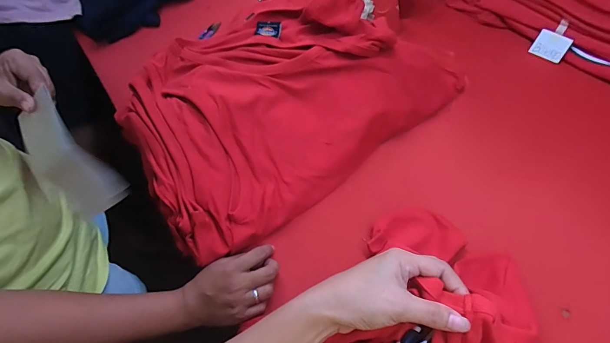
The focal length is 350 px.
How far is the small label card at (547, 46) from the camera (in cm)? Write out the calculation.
Endpoints: (534, 40), (566, 53)
Actual size: about 6.0 cm
Apparent size = sqrt((566 - 534)^2 + (53 - 40)^2) = 35 px
Distance = focal length * actual size / apparent size = 350 * 6.0 / 35 = 60.0 cm
